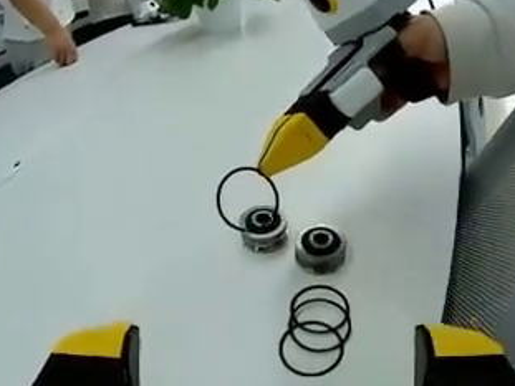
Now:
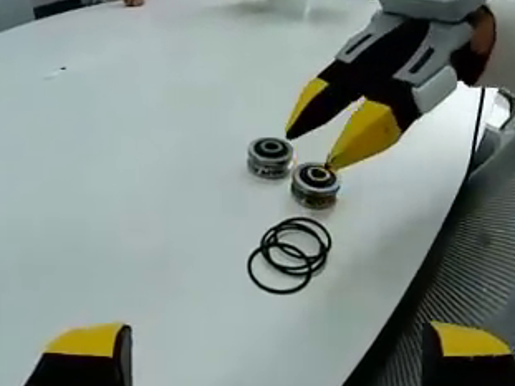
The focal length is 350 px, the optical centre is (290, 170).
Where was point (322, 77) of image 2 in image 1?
moved
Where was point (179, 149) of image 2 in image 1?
[165, 239]
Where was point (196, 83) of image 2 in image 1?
[156, 148]
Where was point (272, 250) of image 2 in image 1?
[298, 333]
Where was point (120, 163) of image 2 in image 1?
[110, 272]
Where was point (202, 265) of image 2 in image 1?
[235, 369]
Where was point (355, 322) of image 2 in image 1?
[397, 379]
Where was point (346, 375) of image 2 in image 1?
out of view
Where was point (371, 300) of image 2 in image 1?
[406, 352]
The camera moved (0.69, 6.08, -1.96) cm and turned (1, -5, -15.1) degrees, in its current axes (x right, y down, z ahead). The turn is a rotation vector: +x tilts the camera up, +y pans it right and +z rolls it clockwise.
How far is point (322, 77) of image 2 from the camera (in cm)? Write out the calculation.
Same point in image 1: it moved, so can't triangulate
Depth ≈ 24.5 cm
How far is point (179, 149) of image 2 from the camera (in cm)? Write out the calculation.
Same point in image 1: (165, 239)
Lens distortion: too large to triangulate
Depth ≈ 33.5 cm
